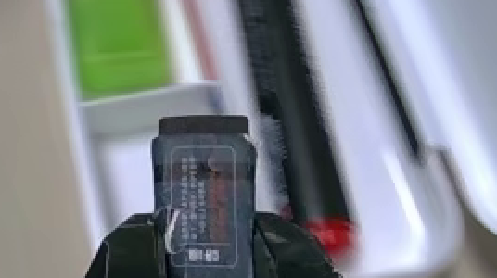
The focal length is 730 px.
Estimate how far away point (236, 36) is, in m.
0.207
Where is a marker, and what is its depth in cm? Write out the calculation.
Position in the image: (295, 138)
Edge pixels: (253, 74), (307, 59)
Span in the image = √((307 − 253)² + (74 − 59)²) = 56 px
Real span ≈ 1.4 cm
Distance = focal length × real span ÷ span in the image = 730 × 1.4 ÷ 56 = 18.2 cm
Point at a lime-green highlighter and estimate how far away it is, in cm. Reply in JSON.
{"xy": [117, 36], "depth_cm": 19.7}
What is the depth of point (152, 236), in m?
0.113
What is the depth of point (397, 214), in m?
0.184
